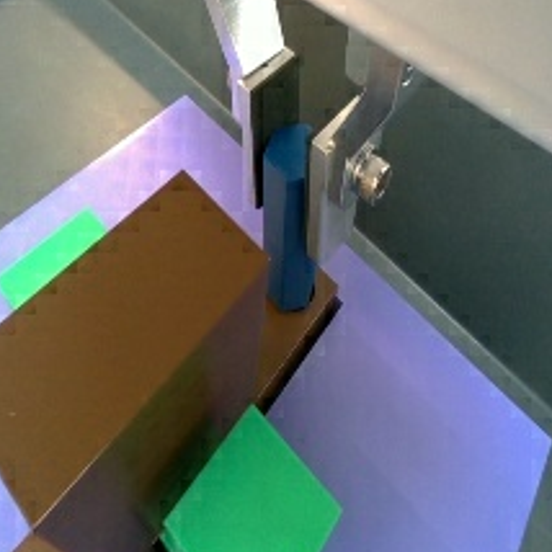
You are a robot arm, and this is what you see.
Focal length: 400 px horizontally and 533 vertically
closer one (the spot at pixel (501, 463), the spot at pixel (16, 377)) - The spot at pixel (16, 377).
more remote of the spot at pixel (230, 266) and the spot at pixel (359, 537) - The spot at pixel (359, 537).
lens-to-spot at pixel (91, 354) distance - 7.5 cm.
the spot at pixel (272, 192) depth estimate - 14.1 cm.
